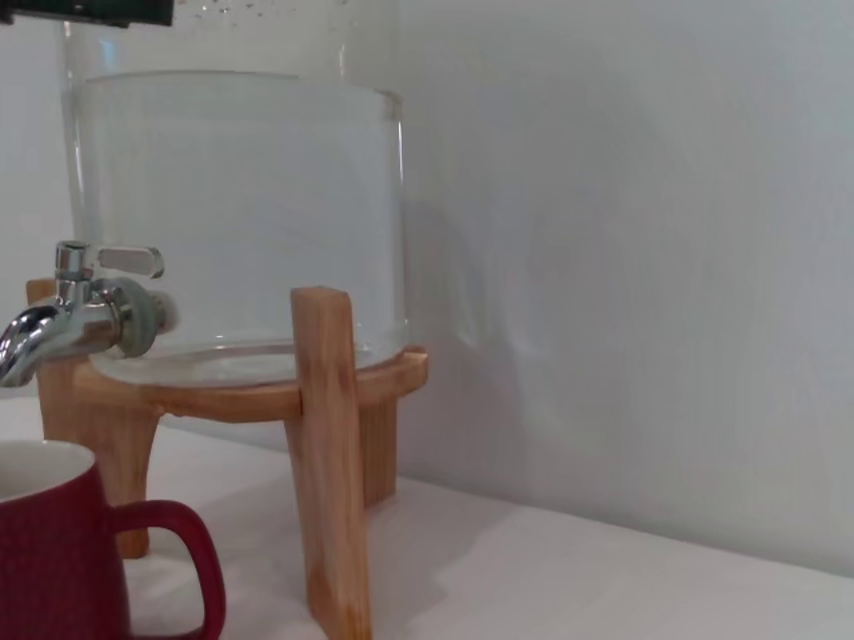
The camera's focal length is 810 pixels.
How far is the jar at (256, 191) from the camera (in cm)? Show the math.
Actual size ≈ 14.3 cm
Endpoints: (72, 197), (399, 187)
Size in pixels = sqrt((399 - 72)^2 + (197 - 187)^2) = 327 px
Distance from the camera = focal length * actual size / size in pixels = 810 * 14.3 / 327 = 35.4 cm
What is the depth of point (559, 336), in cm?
46.6
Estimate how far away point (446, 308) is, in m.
0.507
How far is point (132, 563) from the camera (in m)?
0.420
